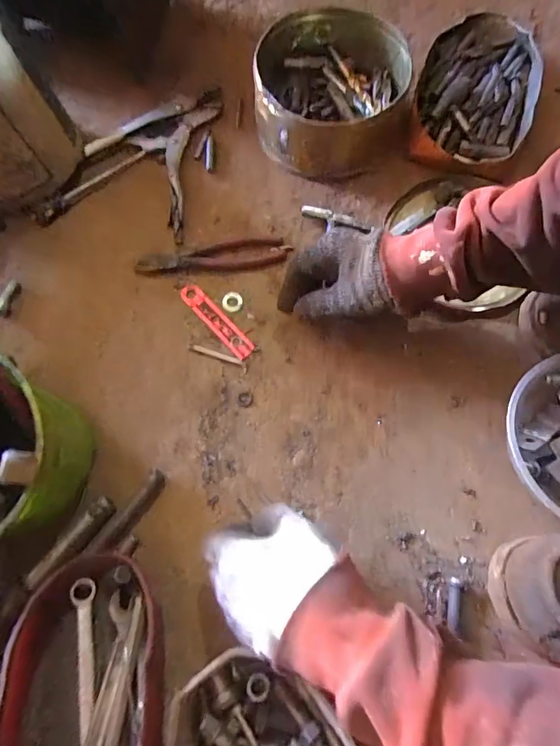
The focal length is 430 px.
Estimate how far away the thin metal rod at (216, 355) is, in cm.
48.7
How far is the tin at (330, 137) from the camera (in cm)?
55.6
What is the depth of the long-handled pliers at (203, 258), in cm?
51.8
